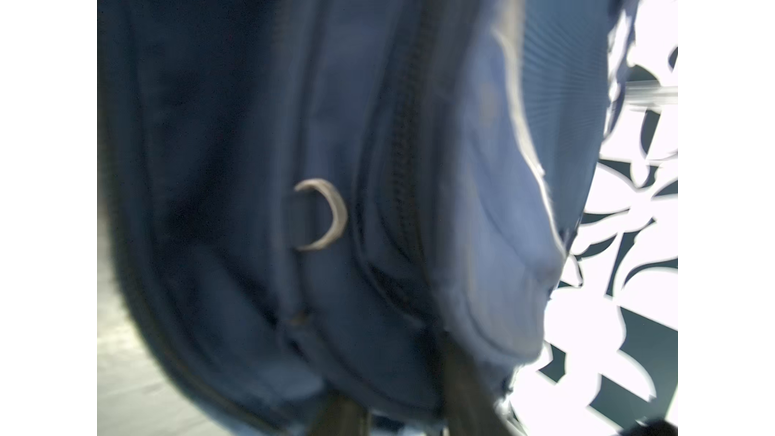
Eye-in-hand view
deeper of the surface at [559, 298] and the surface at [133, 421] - the surface at [559, 298]
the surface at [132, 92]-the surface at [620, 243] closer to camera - the surface at [132, 92]
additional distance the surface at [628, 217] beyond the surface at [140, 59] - 0.503 meters
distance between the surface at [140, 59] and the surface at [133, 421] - 0.146 meters
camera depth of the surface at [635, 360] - 0.537 meters
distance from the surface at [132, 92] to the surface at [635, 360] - 0.865 meters
